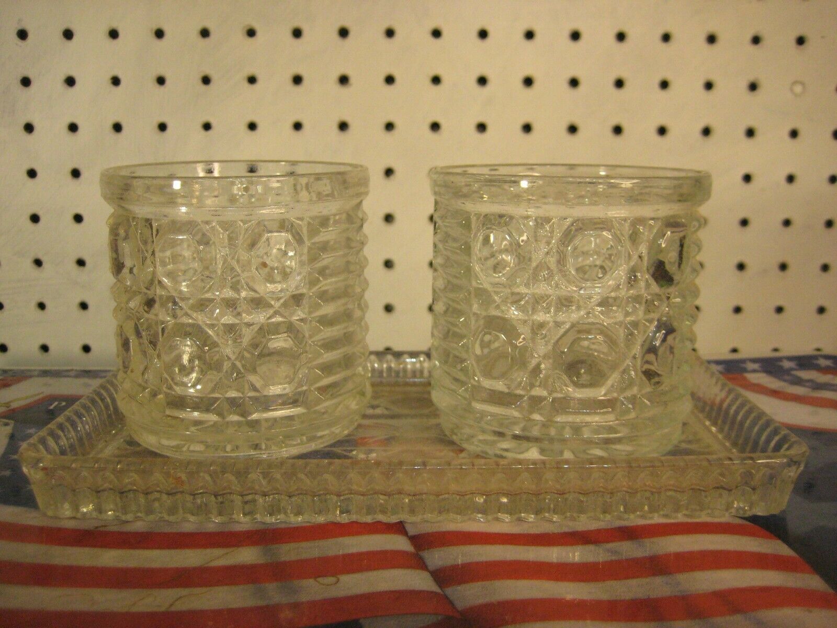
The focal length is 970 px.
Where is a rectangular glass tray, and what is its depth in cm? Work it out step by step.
Pixel: (418, 469)
Edges: (25, 469), (804, 457)
Apparent size = sqrt((804 - 25)**2 + (469 - 457)**2) = 779 px
Real size ~ 22.3 cm
Distance = focal length * real size / apparent size = 970 * 22.3 / 779 = 27.8 cm
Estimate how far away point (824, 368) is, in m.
0.41
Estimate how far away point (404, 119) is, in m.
0.39
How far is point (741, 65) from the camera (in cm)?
38.4
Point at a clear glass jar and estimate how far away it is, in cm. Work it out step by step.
Pixel: (239, 305)
Edges: (229, 161), (249, 456)
Apparent size = sqrt((249 - 229)**2 + (456 - 161)**2) = 296 px
Real size ~ 8.9 cm
Distance = focal length * real size / apparent size = 970 * 8.9 / 296 = 29.2 cm
